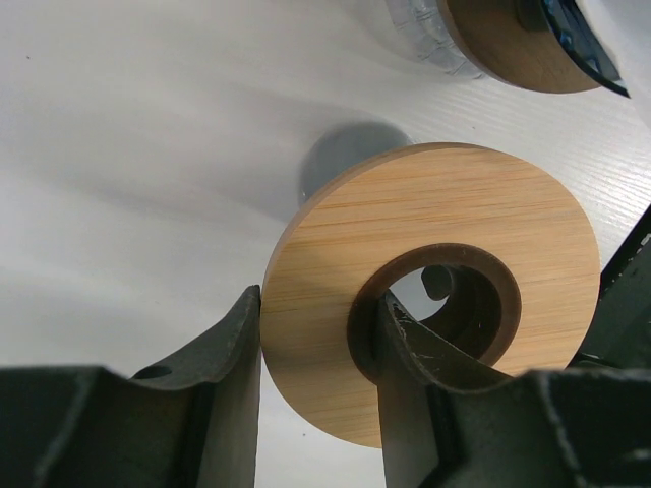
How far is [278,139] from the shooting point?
0.25 m

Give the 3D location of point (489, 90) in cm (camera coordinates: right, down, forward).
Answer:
(9.9, -9.6, 24.2)

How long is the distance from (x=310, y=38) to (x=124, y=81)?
11.2 centimetres

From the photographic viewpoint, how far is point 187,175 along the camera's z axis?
25.7cm

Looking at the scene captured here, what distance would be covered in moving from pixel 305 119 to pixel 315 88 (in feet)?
0.06

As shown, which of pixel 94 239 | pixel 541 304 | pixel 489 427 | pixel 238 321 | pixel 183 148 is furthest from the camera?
pixel 94 239

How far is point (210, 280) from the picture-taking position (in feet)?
0.95

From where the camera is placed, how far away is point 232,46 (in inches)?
8.89

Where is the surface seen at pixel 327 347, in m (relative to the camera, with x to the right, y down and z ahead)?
(-0.001, 0.034, 0.135)

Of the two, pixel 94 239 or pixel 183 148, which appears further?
pixel 94 239

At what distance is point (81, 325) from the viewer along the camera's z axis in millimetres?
302

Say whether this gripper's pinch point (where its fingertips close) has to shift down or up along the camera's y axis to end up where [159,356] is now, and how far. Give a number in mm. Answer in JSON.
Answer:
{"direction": "down", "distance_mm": 70}

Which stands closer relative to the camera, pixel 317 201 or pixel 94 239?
pixel 317 201

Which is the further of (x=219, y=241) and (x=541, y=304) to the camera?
(x=219, y=241)

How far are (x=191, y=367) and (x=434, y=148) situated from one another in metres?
0.09

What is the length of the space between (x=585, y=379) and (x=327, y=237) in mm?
90

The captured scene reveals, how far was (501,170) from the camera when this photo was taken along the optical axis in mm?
116

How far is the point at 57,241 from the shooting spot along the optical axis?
0.27 m

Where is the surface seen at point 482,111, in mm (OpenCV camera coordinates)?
(96, -85, 247)

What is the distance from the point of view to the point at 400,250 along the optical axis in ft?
0.41

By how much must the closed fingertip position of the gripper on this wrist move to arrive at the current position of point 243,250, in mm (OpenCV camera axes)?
(-58, -15, 131)

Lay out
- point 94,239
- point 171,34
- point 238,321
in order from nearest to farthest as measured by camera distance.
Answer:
point 238,321 → point 171,34 → point 94,239

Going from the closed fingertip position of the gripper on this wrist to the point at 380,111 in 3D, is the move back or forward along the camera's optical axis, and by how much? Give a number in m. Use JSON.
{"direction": "forward", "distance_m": 0.095}

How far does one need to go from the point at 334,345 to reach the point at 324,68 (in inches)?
6.67

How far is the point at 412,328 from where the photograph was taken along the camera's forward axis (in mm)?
102

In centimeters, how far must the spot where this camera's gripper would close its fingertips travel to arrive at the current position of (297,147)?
13.2

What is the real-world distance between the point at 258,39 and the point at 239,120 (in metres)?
0.05
